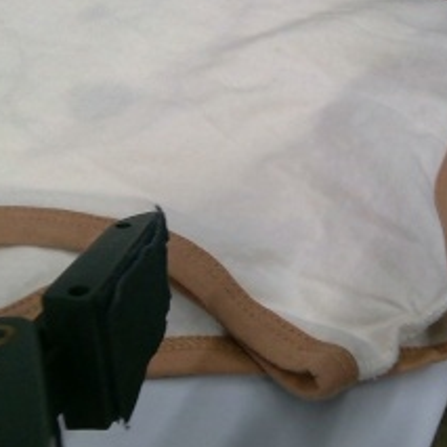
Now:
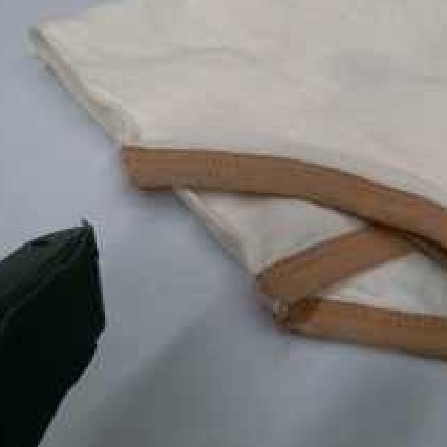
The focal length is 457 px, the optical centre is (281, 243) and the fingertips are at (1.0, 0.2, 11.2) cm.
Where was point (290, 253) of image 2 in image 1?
[2, 306]
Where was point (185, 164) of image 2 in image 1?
out of view
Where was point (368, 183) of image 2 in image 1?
[94, 219]
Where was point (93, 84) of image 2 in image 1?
out of view
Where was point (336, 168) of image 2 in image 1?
[62, 209]
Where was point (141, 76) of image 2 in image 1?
out of view
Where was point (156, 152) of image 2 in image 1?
out of view
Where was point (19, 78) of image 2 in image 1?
out of view
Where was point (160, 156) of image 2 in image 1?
out of view
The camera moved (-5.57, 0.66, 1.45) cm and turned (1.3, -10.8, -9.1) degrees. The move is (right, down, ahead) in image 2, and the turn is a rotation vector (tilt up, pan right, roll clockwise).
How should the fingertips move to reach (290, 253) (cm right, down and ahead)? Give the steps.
In image 1: (2, 306)
Lens distortion: small
Corrected for the turn = (2, 306) rotated by (-1.3, 10.8, 9.1) degrees = (102, 276)
Disparity in x = 102 - 290 = -188 px
Pixels from centre = 102 - 281 = -179 px
Depth = (focal length * move right - pixels from centre * move ahead) / disparity = (457 * (-5.57) - (-179) * 1.45) / (-188) = (-2545.49 - (-259.55)) / (-188) = -2285.94 / (-188) = 12.2 cm
Right of the camera = (x - centre x) * depth / focal length = (290 - 281) * 12.2 / 457 = 0.2 cm
Down from the camera = (y - centre y) * depth / focal length = (253 - 243) * 12.2 / 457 = 0.3 cm
From the fingertips = (right, down, depth) - fingertips = (0.2, 0.3, 12.2) - (1.0, 0.2, 11.2) = (-0.8, 0.1, 1.0) cm
Between the fingers? maybe
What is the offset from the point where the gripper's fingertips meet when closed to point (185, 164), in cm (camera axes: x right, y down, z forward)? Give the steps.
In image 1: out of view, so can't triangulate
Depth ≈ 13.0 cm
Right of the camera = (x - centre x) * depth / focal length = (185 - 281) * 13.0 / 457 = -2.7 cm
Down from the camera = (y - centre y) * depth / focal length = (164 - 243) * 13.0 / 457 = -2.2 cm
From the fingertips = (right, down, depth) - fingertips = (-2.7, -2.2, 13.0) - (1.0, 0.2, 11.2) = (-3.7, -2.4, 1.8) cm
Between the fingers? no
